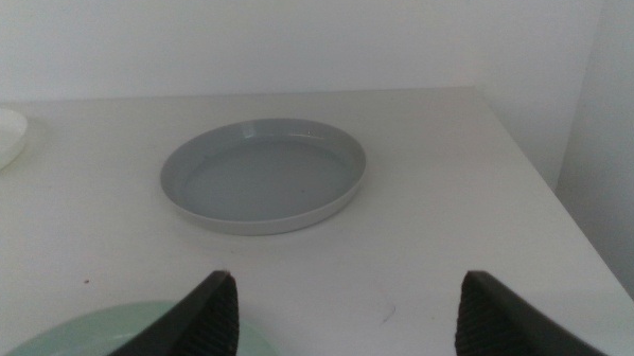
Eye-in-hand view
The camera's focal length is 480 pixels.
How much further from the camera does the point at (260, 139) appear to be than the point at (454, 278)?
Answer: approx. 6.8 inches
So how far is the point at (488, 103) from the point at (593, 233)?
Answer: approx. 8.6 inches
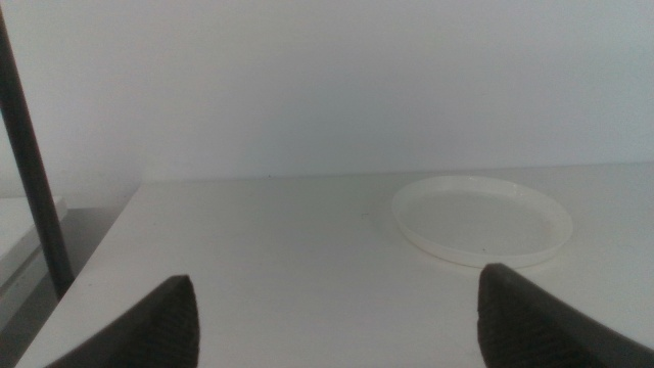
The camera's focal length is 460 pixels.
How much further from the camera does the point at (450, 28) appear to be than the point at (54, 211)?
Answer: approx. 6.2 inches
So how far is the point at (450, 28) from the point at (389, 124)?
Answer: approx. 5.6 inches
